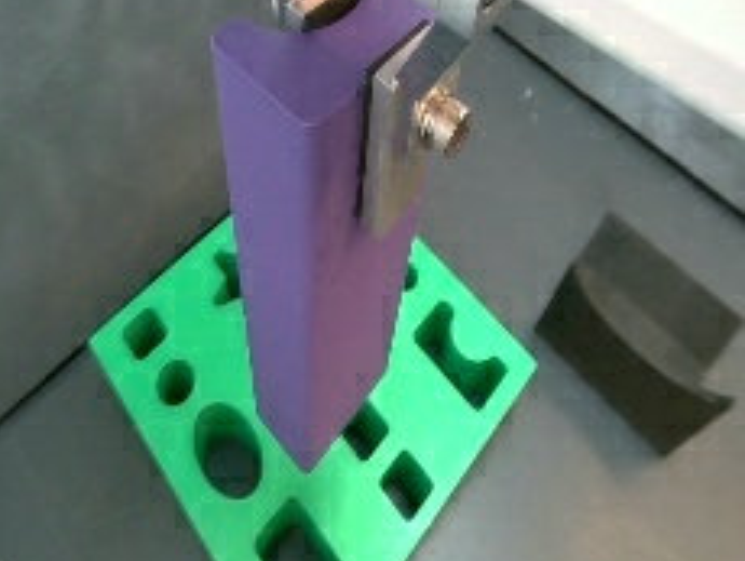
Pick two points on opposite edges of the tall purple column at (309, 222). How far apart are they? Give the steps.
Real span ≈ 14.8 cm
Edge pixels: (294, 458), (322, 31)
Span in pixels = √((322 − 294)² + (458 − 31)²) = 428 px
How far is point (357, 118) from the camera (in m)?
0.125
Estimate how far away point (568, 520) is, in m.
0.365
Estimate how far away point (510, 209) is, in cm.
48.9
